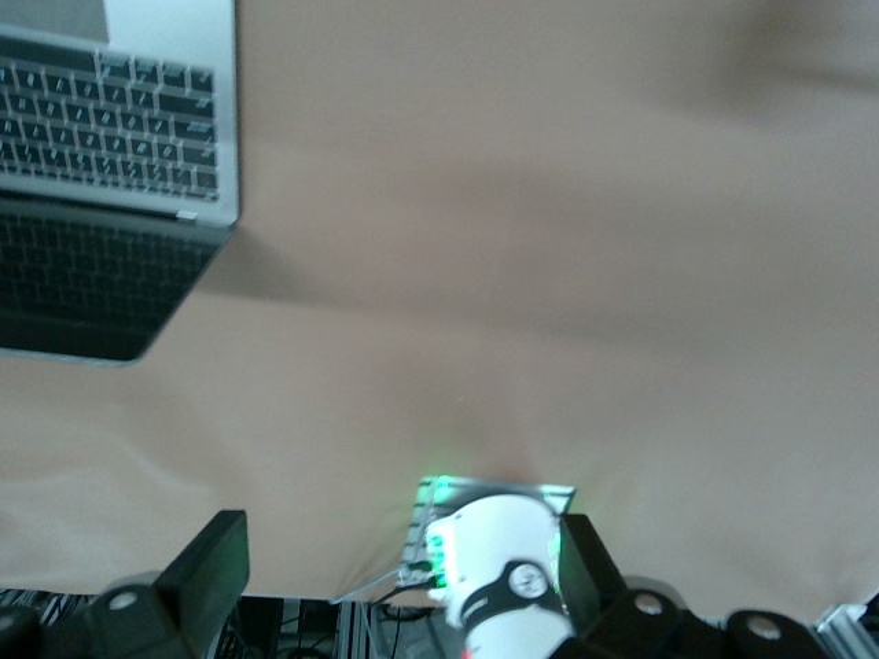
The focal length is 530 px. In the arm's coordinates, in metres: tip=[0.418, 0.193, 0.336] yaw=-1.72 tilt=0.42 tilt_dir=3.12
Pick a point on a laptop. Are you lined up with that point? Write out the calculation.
Laptop: pixel (109, 153)
Where the gripper would land: (402, 200)
Error right in the image ≈ -0.227 m
Error up in the image ≈ 0.048 m
Image right, in the arm's axes = (cos(yaw), sin(yaw)) = (cos(-1.72), sin(-1.72)) = (-0.149, -0.989)
Image up, in the arm's axes = (-sin(yaw), cos(yaw)) = (0.989, -0.149)
Move = error right × image right + error up × image up = -0.227 × (-0.149, -0.989) + 0.048 × (0.989, -0.149) = (0.081, 0.217) m
Target = tip + move = (0.418, 0.193) + (0.081, 0.217) = (0.499, 0.410) m
Distance to move = √(0.081² + 0.217²) = 0.232 m
Lined up (within 0.02 m)? 0.232 ≥ 0.02, so no
